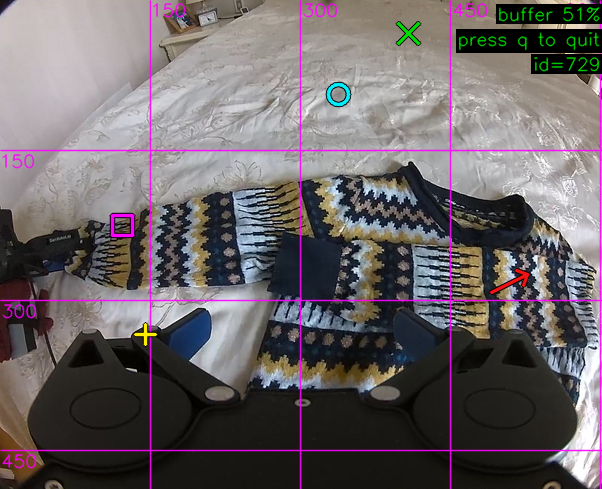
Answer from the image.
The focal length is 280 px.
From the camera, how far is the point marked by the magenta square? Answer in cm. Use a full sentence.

The camera is separated from the point marked by the magenta square by 33.7 cm.

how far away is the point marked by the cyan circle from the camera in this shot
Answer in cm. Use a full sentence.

The distance from the camera to the point marked by the cyan circle is 48.4 cm.

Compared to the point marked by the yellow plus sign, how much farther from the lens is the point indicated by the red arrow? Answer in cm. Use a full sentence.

The distance from the camera to the point indicated by the red arrow minus the distance to the point marked by the yellow plus sign comes out to 17.9 cm.

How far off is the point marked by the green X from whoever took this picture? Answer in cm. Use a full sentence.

The range from the camera to the point marked by the green X is 72.4 cm.

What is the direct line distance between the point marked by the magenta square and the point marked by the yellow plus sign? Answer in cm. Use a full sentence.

The point marked by the yellow plus sign lies at a distance from the point marked by the magenta square of about 33.4 cm.

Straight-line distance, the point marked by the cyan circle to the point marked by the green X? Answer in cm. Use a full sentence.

From the point marked by the cyan circle to the point marked by the green X it is 59.2 cm.

